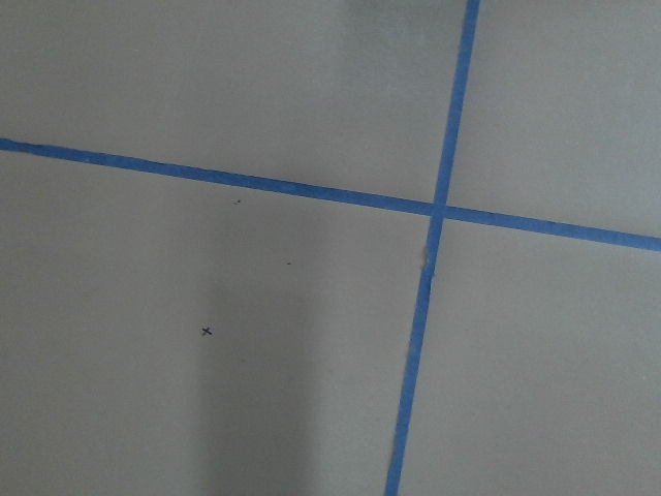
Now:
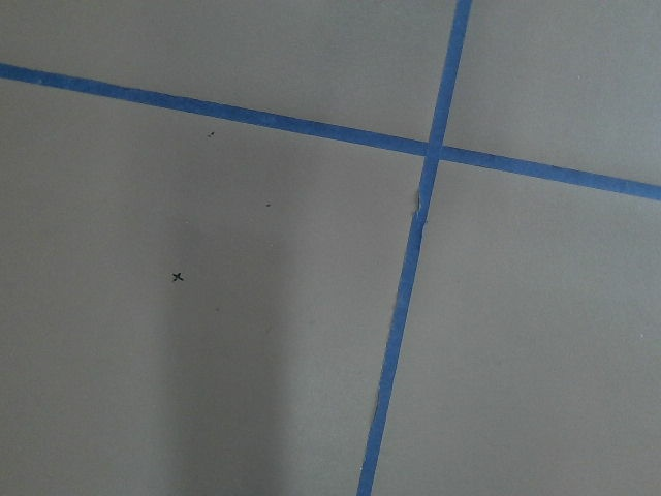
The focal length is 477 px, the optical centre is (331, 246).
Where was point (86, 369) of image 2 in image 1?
[123, 419]
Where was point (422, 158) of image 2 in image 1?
[428, 217]
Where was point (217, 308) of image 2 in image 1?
[243, 359]
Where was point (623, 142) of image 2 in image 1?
[612, 198]
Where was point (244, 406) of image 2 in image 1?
[269, 452]
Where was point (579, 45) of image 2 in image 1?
[566, 114]
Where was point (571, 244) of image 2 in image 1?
[570, 293]
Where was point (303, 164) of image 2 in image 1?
[320, 226]
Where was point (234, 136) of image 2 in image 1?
[258, 203]
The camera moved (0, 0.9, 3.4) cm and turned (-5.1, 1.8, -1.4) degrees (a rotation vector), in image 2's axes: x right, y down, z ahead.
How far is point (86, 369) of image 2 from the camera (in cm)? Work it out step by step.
Match in image 1: (123, 419)
Lens distortion: small
Without the rotation = (123, 419) rotated by (5.1, -1.8, 1.4) degrees = (107, 369)
Shift in x = 107 - 86 = 21 px
Pixels from centre = 107 - 331 = -224 px
Depth = (focal length * move right - pixels from centre * move ahead) / shift = (477 * 0 - (-224) * 3.4) / 21 = (0 - (-761.6)) / 21 = 761.6 / 21 = 36.3 cm
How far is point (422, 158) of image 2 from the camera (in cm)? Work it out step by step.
Match in image 1: (428, 217)
Lens distortion: small
Without the rotation = (428, 217) rotated by (5.1, -1.8, 1.4) degrees = (414, 177)
Shift in y = 177 - 158 = 19 px
Pixels from centre = 177 - 246 = -69 px
Depth = (focal length * move down - pixels from centre * move ahead) / shift = (477 * 0.9 - (-69) * 3.4) / 19 = (429.3 - (-234.6)) / 19 = 663.9 / 19 = 34.9 cm
